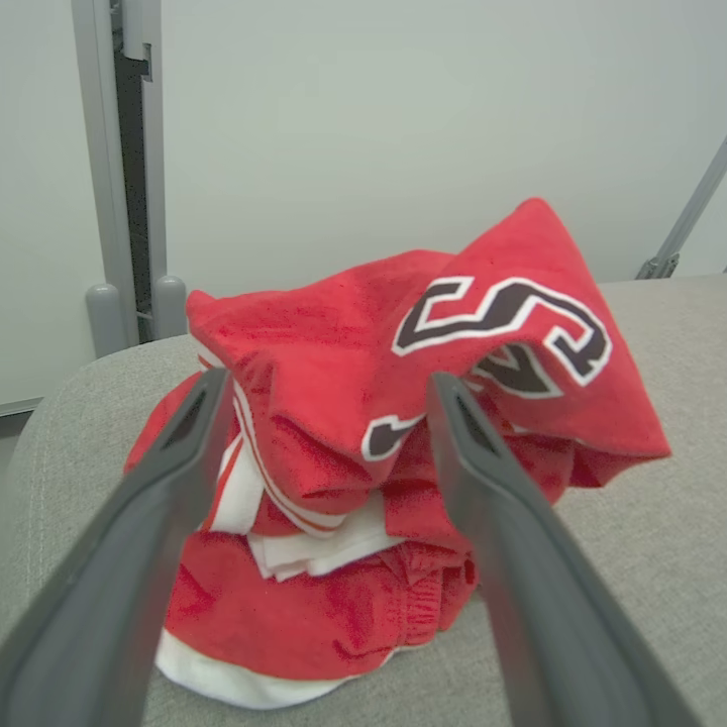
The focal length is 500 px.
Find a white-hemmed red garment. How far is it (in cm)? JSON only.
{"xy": [298, 625], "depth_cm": 16.7}
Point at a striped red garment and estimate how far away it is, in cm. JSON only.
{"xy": [499, 333], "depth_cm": 12.2}
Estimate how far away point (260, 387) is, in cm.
17.4
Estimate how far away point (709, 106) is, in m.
0.820
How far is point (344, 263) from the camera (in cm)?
72.5
